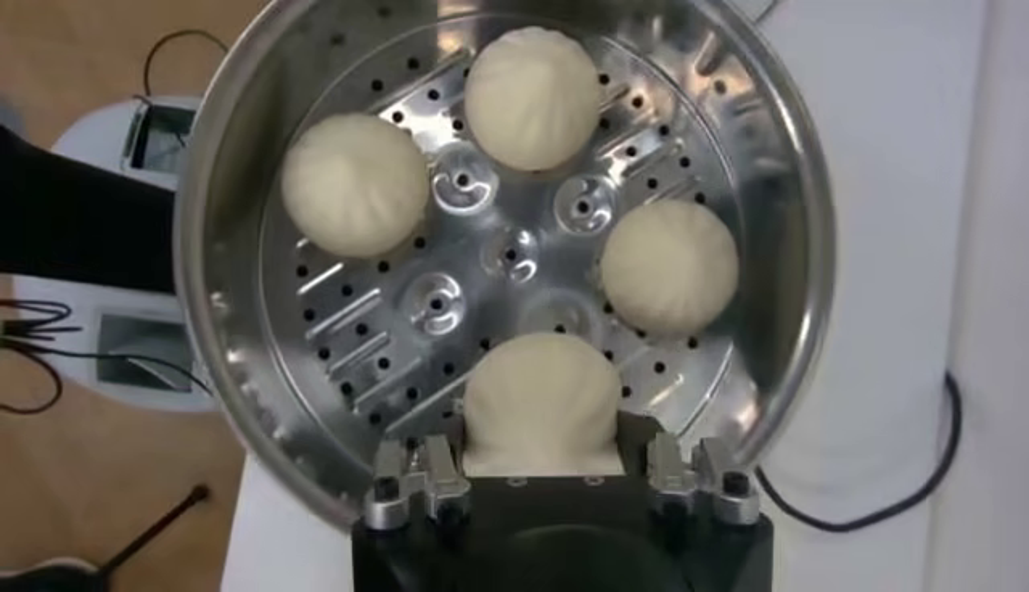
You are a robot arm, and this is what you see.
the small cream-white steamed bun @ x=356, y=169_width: 7.3 cm.
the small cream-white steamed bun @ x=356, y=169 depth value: 26.5 cm.
